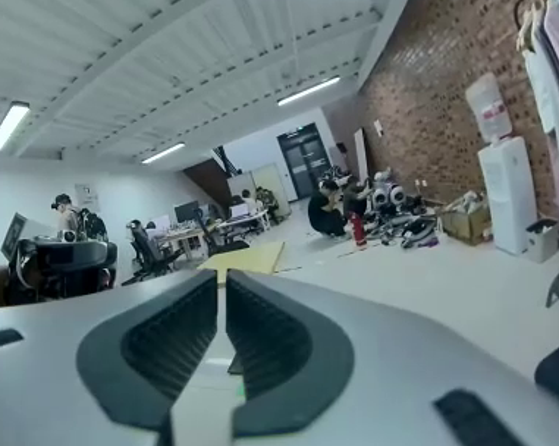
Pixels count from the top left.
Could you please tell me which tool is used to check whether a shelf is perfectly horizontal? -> A spirit level
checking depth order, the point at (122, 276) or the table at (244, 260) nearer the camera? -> table at (244, 260)
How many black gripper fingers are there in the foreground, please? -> There are two black gripper fingers.
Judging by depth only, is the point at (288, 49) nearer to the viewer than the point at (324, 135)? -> yes
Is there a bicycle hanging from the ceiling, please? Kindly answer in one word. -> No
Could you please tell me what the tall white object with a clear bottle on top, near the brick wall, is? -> It is a water dispenser.
